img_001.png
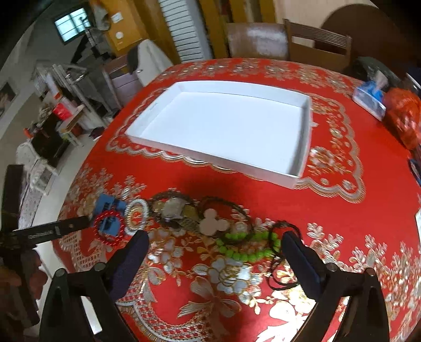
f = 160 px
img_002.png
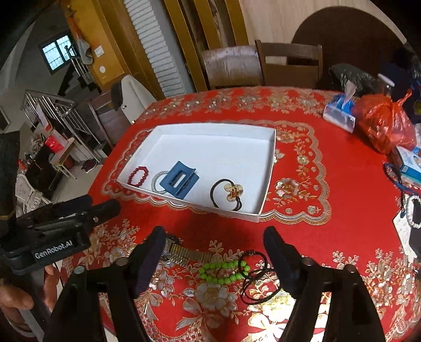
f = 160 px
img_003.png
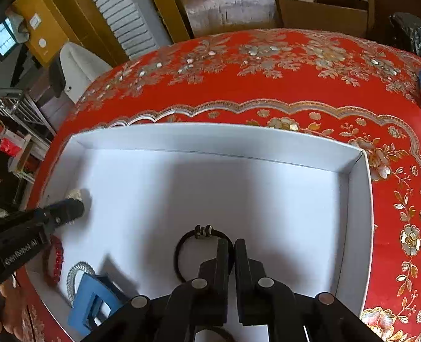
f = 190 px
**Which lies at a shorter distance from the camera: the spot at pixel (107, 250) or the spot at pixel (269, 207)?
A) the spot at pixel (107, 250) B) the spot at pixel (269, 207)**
B) the spot at pixel (269, 207)

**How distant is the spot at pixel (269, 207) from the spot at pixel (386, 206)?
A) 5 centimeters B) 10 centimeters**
B) 10 centimeters

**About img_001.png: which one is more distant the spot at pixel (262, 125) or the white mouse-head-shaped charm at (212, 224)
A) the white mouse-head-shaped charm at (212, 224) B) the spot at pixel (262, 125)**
B) the spot at pixel (262, 125)

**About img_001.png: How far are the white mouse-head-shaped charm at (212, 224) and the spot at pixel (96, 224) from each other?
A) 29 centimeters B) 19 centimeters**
B) 19 centimeters

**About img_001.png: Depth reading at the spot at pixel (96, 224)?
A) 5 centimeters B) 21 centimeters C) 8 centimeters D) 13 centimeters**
B) 21 centimeters

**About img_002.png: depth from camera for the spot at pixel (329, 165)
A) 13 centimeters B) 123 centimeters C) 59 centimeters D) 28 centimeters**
D) 28 centimeters

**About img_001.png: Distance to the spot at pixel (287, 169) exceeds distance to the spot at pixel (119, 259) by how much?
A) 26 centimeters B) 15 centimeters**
B) 15 centimeters

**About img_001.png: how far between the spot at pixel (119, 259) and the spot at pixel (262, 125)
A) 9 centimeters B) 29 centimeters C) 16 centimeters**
B) 29 centimeters

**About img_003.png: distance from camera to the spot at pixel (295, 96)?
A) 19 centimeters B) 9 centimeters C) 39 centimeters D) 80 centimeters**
A) 19 centimeters

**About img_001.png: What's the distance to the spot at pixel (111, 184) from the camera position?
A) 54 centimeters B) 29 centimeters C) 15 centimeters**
B) 29 centimeters

